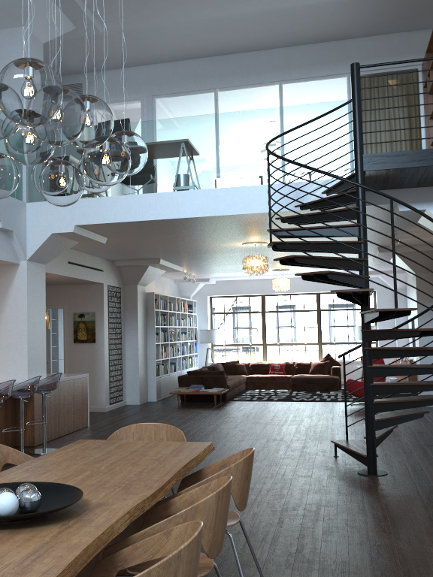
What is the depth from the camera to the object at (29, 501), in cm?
276.8
